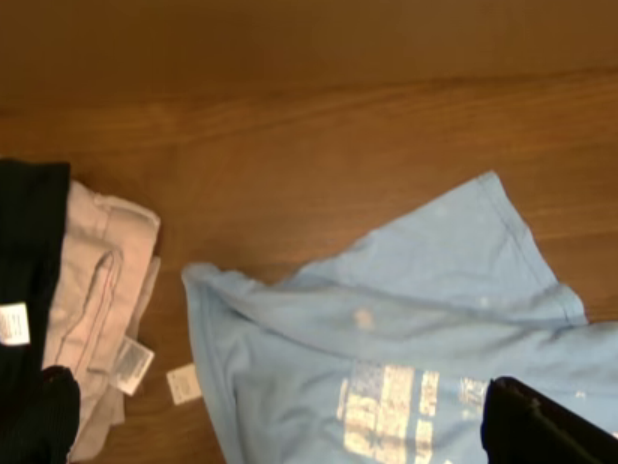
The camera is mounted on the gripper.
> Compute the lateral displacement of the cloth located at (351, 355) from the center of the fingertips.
5.6 centimeters right.
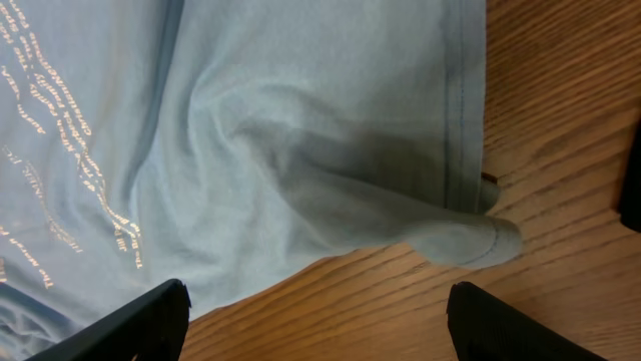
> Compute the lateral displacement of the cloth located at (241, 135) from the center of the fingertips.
4.2 centimeters left.
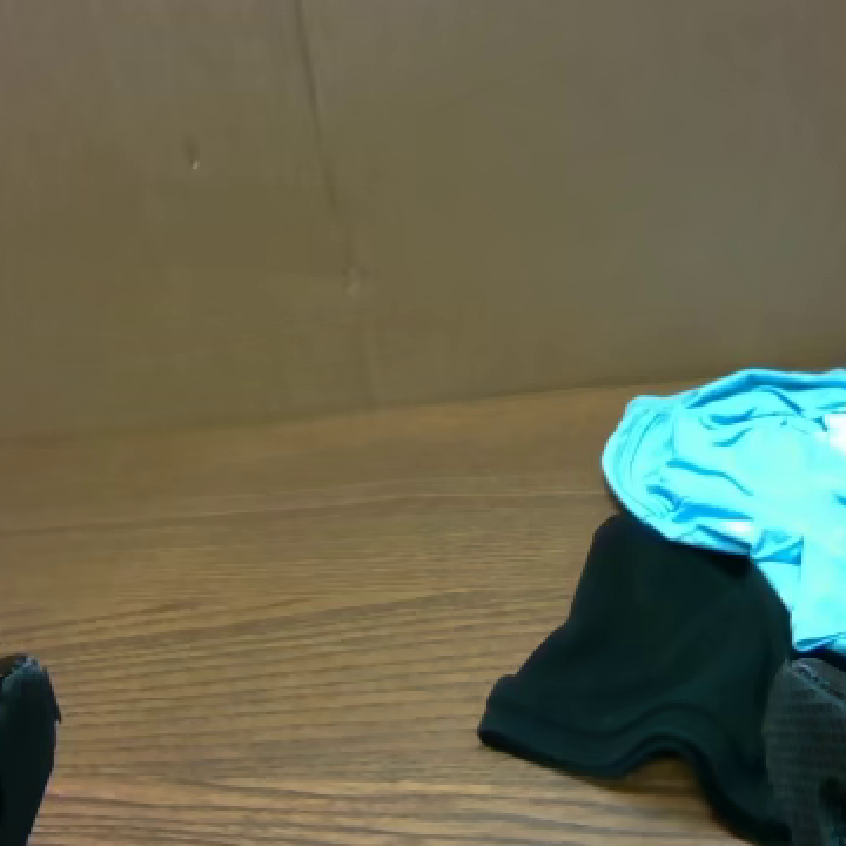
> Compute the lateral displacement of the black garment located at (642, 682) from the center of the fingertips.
10.1 centimeters right.
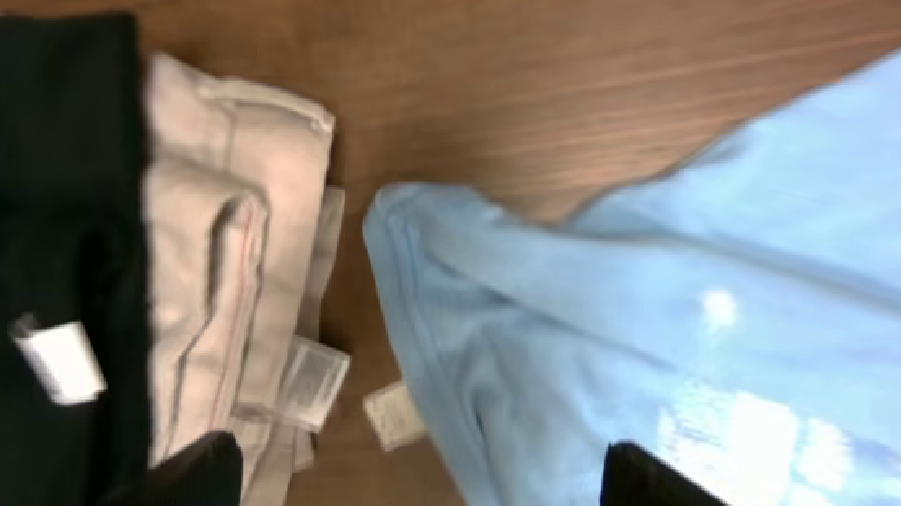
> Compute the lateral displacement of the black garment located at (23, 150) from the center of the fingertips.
14.0 centimeters left.
